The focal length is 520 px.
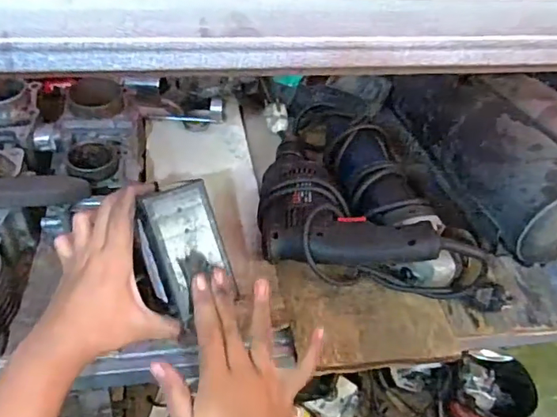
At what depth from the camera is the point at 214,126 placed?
2.503 feet

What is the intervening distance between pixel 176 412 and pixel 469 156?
0.443 meters

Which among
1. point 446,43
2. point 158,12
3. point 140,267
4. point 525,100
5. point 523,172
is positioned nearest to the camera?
point 158,12

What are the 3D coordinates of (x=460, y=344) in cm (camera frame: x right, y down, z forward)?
(19.5, 14.7, 57.6)

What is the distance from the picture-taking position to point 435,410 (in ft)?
3.485

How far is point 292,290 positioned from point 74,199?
0.852ft

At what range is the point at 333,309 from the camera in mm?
569

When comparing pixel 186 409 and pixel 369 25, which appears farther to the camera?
pixel 186 409

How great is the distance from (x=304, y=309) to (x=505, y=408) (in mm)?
644

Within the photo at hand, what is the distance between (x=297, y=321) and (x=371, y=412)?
54.4 centimetres

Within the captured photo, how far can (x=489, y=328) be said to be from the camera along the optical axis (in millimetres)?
587

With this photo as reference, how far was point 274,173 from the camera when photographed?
2.180ft

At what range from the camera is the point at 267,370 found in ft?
1.437

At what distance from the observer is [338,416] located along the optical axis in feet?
3.342

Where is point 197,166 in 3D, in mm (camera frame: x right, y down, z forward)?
(-113, -59, 709)

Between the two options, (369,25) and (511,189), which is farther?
(511,189)

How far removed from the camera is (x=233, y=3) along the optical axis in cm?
24.3

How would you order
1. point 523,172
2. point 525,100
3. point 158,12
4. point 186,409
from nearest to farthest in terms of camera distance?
point 158,12 < point 186,409 < point 523,172 < point 525,100

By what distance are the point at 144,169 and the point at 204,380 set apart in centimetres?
35.2

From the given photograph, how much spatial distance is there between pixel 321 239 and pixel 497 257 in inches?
9.35

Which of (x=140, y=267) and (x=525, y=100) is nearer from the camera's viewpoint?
(x=140, y=267)

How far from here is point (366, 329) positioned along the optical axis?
553mm

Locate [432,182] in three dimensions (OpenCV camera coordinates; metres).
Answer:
(0.208, -0.037, 0.718)
